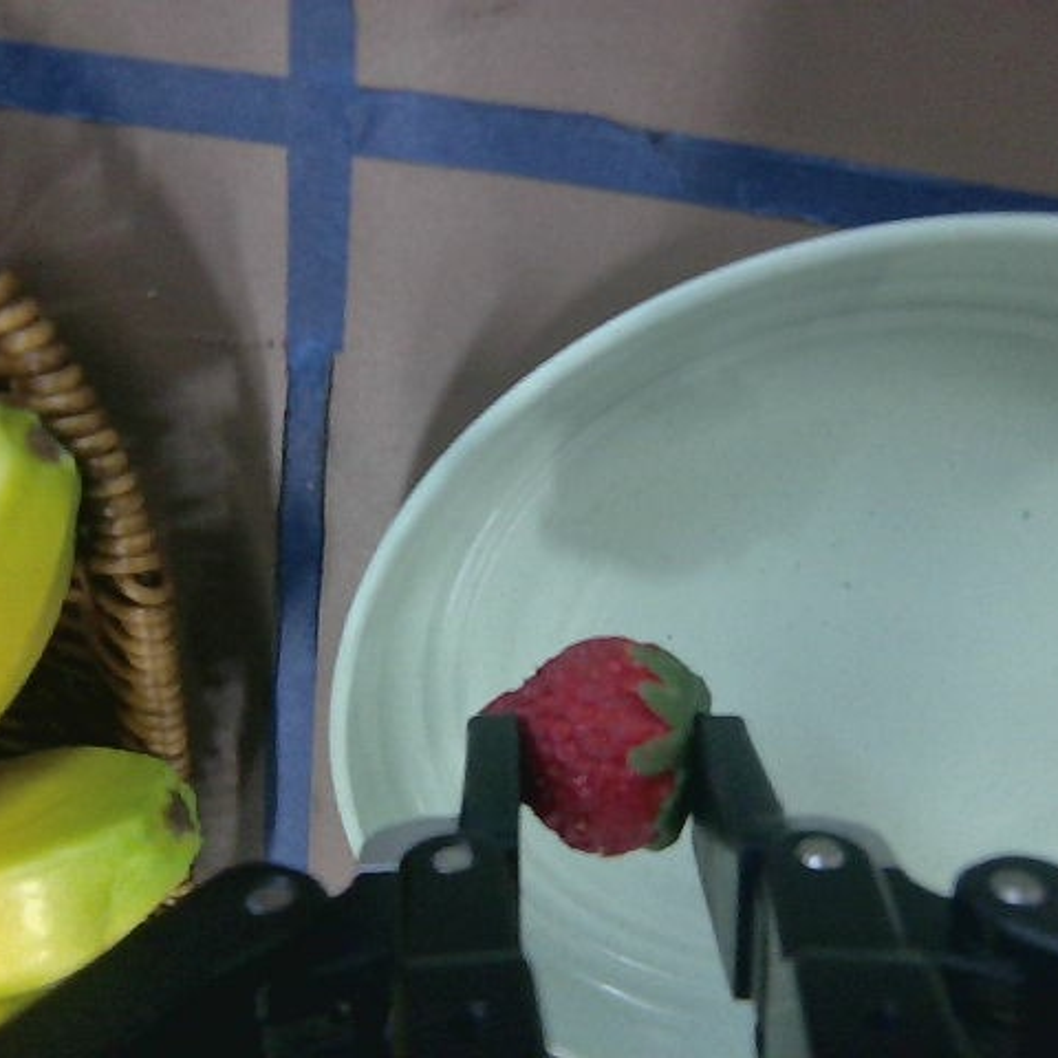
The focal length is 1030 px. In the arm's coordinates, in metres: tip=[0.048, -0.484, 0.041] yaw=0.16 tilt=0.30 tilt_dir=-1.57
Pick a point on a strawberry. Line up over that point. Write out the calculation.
Strawberry: pixel (609, 710)
Spot straight below the gripper: (609, 776)
Error right in the image ≈ 0.000 m
Error up in the image ≈ 0.021 m
Image right, in the arm's axes = (cos(yaw), sin(yaw)) = (cos(0.16), sin(0.16)) = (0.987, 0.159)
Image up, in the arm's axes = (-sin(yaw), cos(yaw)) = (-0.159, 0.987)
Move = error right * image right + error up * image up = 0.000 * (0.987, 0.159) + 0.021 * (-0.159, 0.987) = (-0.003, 0.021) m
New position = tip + move = (0.048, -0.484) + (-0.003, 0.021) = (0.045, -0.463) m
Length of the move = sqrt((-0.003)^2 + 0.021^2) = 0.021 m
Lined up before moving (within 0.02 m)? 0.021 >= 0.02, so no
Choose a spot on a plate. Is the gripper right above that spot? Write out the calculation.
Plate: pixel (893, 472)
Spot straight below the gripper: (609, 776)
Error right in the image ≈ 0.046 m
Error up in the image ≈ 0.036 m
Image right, in the arm's axes = (cos(yaw), sin(yaw)) = (cos(0.16), sin(0.16)) = (0.987, 0.159)
Image up, in the arm's axes = (-sin(yaw), cos(yaw)) = (-0.159, 0.987)
Move = error right * image right + error up * image up = 0.046 * (0.987, 0.159) + 0.036 * (-0.159, 0.987) = (0.040, 0.043) m
New position = tip + move = (0.048, -0.484) + (0.040, 0.043) = (0.088, -0.441) m
Length of the move = sqrt(0.040^2 + 0.043^2) = 0.059 m
Lined up (within 0.02 m)? 0.059 >= 0.02, so no
